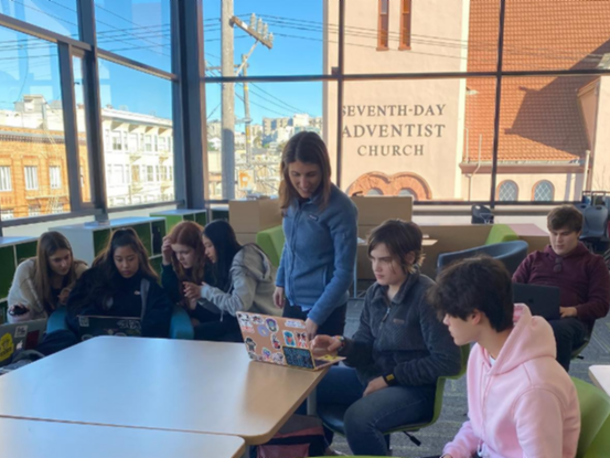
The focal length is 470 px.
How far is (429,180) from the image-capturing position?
21.8ft

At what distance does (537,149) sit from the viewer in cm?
660

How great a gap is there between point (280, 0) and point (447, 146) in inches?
120

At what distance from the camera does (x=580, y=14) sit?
632 cm

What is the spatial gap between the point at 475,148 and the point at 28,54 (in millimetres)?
5253

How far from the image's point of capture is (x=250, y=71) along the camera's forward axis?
20.6 feet

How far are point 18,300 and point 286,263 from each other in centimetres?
160

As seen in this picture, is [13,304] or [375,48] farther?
[375,48]

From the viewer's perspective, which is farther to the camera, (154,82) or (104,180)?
(154,82)

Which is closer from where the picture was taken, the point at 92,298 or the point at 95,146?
the point at 92,298

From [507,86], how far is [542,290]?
4.43 meters

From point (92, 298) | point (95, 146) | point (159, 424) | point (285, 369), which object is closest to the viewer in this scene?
point (159, 424)

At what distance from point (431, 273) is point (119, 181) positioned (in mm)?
3650

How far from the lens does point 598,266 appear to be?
98.3 inches

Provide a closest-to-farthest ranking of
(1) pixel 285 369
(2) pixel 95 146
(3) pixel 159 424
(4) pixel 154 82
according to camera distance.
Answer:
(3) pixel 159 424 → (1) pixel 285 369 → (2) pixel 95 146 → (4) pixel 154 82

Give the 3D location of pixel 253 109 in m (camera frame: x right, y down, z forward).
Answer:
(-0.71, -1.64, 6.47)

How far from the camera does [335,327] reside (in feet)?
6.63

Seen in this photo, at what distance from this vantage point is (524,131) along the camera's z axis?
6483mm

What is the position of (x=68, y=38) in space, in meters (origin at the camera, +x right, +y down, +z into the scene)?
(-2.10, -1.70, 4.24)

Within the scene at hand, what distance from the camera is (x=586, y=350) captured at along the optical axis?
3.41 metres

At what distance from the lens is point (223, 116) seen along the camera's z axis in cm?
657

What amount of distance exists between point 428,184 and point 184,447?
19.5 feet

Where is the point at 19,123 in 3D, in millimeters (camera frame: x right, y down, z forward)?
(-2268, -841, 3782)
